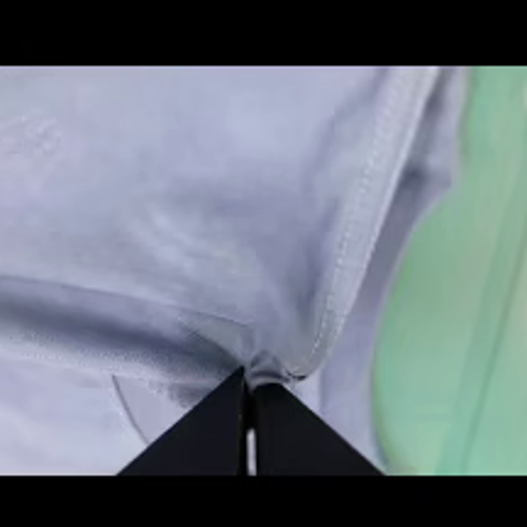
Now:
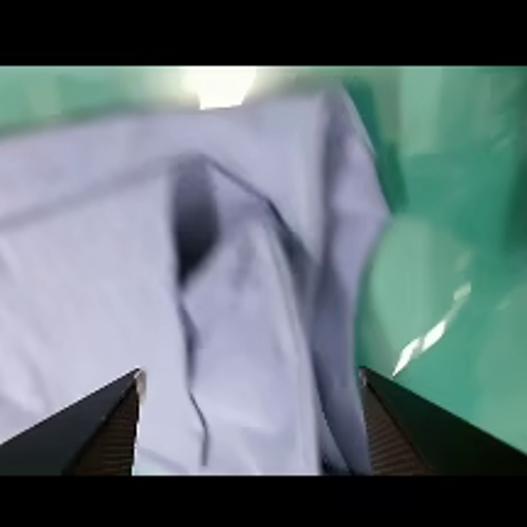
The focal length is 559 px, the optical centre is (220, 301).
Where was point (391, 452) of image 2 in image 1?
on the gripper
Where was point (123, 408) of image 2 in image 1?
on the gripper
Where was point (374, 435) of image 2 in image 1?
on the gripper
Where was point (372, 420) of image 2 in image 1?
on the gripper
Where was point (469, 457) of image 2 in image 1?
on the gripper
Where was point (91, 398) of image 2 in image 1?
on the gripper
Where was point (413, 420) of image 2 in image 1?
on the gripper
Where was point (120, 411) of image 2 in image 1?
on the gripper
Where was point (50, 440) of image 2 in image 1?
on the gripper
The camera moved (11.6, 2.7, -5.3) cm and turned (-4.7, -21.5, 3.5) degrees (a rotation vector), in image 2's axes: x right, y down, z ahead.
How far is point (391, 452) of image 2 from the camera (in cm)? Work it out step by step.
In image 1: it moves with the camera, so can't triangulate
Estimated depth: about 13.9 cm
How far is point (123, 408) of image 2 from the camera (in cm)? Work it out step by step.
In image 1: it moves with the camera, so can't triangulate
Estimated depth: about 14.7 cm
